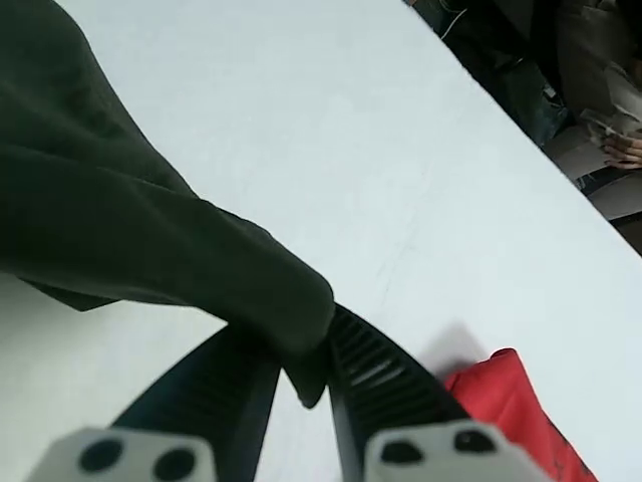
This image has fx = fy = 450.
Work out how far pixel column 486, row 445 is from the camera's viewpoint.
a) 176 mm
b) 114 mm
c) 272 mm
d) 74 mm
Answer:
d) 74 mm
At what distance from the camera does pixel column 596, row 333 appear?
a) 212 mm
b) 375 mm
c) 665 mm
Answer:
b) 375 mm
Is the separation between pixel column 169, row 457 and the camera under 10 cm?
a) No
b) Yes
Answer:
b) Yes
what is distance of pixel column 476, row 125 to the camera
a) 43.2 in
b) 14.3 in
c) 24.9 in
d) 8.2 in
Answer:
b) 14.3 in
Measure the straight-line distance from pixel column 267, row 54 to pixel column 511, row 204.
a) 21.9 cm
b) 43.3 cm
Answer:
a) 21.9 cm
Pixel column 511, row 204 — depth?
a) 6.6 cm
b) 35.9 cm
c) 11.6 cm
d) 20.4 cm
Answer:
b) 35.9 cm
